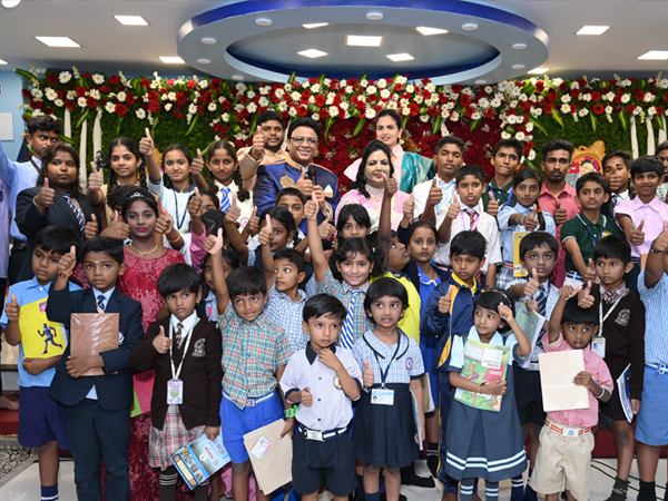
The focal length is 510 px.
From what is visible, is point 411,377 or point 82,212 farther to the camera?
point 82,212

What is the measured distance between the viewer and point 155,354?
2473 millimetres

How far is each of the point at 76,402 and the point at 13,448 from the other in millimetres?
1449

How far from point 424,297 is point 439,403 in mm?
613

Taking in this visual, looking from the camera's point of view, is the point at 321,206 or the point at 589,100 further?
the point at 589,100

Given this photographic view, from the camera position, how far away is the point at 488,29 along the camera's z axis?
4865 mm

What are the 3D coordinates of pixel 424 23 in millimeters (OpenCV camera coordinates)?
(856, -2136, 4775)

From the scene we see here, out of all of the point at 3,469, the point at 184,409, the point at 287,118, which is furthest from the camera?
the point at 287,118

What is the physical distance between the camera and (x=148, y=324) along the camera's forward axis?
2764 millimetres

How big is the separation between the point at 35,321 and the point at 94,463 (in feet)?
2.57

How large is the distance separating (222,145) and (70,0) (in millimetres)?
2339

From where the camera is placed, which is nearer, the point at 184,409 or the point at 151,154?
the point at 184,409

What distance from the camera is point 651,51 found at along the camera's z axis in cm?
612

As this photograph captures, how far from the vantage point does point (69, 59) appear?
22.3 ft

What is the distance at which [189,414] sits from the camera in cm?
249

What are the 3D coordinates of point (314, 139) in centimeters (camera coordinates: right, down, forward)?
(-14, -82, 375)

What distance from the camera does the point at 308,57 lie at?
21.8 ft

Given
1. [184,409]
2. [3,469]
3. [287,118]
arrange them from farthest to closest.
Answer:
1. [287,118]
2. [3,469]
3. [184,409]

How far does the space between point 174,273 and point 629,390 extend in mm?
2556

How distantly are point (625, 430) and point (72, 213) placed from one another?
348 centimetres

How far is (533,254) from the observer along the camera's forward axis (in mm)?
2908

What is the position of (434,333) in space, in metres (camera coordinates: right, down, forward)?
(0.53, 0.44, 2.67)

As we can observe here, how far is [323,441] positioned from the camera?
240 cm
